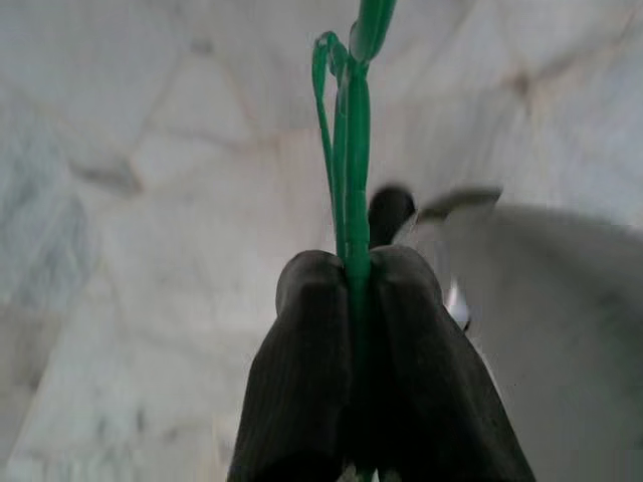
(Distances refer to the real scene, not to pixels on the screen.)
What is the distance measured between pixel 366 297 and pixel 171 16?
63.3cm

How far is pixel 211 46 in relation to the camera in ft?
1.872

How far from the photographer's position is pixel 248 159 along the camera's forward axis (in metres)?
0.589

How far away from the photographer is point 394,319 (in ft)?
0.216

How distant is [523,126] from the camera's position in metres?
0.571

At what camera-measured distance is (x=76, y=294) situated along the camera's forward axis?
2.101 ft

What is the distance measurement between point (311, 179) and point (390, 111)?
0.146 m

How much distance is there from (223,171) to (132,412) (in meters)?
0.425

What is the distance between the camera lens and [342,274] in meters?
0.079

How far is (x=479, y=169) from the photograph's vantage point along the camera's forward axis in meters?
0.579

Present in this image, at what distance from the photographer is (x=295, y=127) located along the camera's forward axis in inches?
22.83

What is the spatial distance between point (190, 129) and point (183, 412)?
0.448 metres

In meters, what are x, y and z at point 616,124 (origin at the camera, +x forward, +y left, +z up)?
(0.568, -0.411, 0.165)

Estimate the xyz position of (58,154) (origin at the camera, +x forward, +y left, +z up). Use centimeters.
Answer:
(60.7, 40.1, 13.1)

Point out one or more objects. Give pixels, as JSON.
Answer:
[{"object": "green hanger", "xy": [348, 151]}]
